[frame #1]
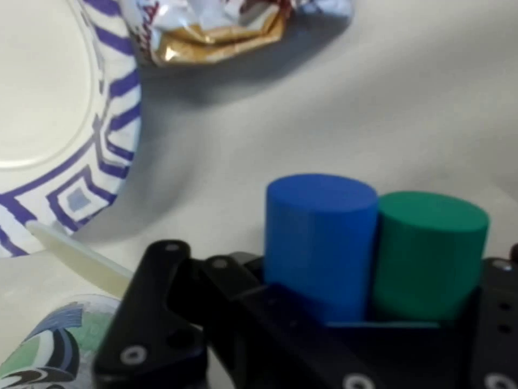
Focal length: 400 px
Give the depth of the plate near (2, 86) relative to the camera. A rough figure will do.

approx. 17 centimeters

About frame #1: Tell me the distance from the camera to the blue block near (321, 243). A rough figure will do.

approx. 10 centimeters

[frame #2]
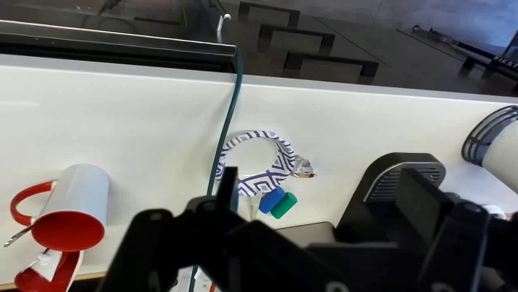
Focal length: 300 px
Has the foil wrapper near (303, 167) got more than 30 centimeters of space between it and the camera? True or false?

true

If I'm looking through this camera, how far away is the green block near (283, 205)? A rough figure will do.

approx. 65 centimeters

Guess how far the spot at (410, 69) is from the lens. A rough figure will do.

approx. 79 centimeters

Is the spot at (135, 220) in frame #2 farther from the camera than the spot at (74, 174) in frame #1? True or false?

false

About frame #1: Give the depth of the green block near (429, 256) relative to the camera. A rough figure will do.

approx. 10 centimeters

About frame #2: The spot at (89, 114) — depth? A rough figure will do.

approx. 45 centimeters

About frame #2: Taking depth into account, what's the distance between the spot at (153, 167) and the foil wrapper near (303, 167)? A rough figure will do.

approx. 29 centimeters

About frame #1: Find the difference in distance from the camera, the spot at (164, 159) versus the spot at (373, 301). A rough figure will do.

approx. 8 centimeters

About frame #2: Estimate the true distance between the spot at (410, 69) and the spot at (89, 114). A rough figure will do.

approx. 76 centimeters

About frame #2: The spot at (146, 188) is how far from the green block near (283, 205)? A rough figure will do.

approx. 29 centimeters

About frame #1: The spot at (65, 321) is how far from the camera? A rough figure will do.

approx. 20 centimeters

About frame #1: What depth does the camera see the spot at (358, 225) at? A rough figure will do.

approx. 11 centimeters

